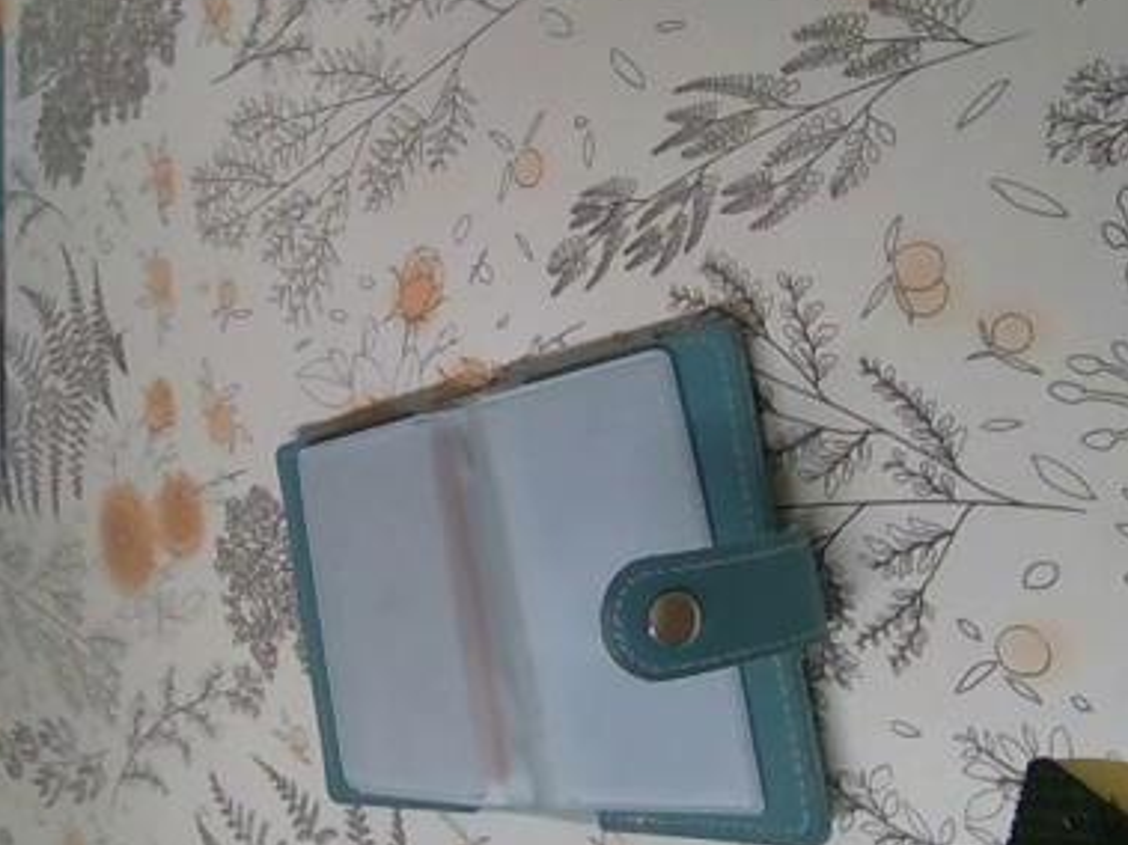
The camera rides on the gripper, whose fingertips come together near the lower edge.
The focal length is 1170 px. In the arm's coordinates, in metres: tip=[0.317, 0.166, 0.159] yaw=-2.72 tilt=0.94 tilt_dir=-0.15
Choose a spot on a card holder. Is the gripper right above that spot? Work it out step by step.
Card holder: pixel (561, 611)
Spot straight below the gripper: (1102, 593)
Error right in the image ≈ -0.108 m
Error up in the image ≈ -0.014 m
Image right, in the arm's axes = (cos(yaw), sin(yaw)) = (cos(-2.72), sin(-2.72)) = (-0.912, -0.409)
Image up, in the arm's axes = (-sin(yaw), cos(yaw)) = (0.409, -0.912)
Move = error right × image right + error up × image up = -0.108 × (-0.912, -0.409) + (-0.014) × (0.409, -0.912) = (0.093, 0.057) m
Goal = tip + move = (0.317, 0.166) + (0.093, 0.057) = (0.410, 0.223) m
Length of the move = √(0.093² + 0.057²) = 0.109 m
Lined up (within 0.02 m)? 0.109 ≥ 0.02, so no
